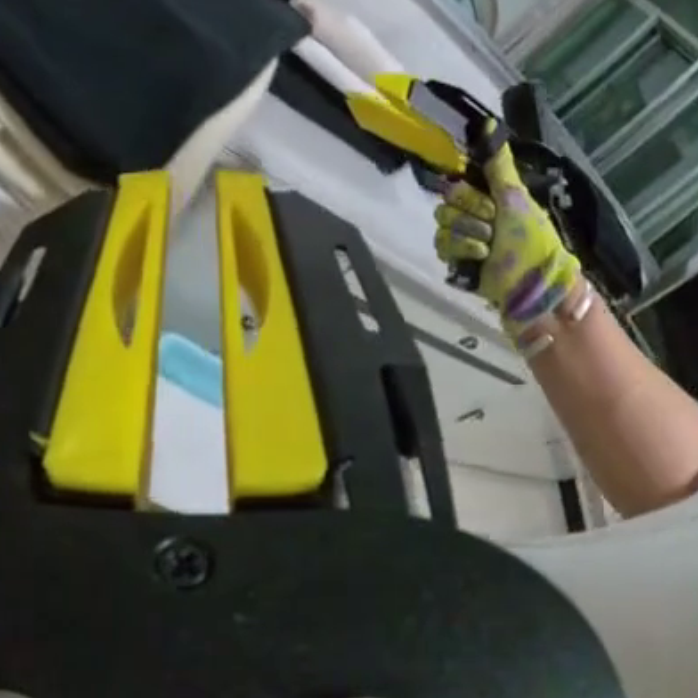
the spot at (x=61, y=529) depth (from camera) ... 0.053 m.
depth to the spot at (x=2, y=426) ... 0.062 m.
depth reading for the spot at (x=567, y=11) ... 3.398 m.
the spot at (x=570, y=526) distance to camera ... 2.538 m.
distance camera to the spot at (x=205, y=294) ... 0.903 m.
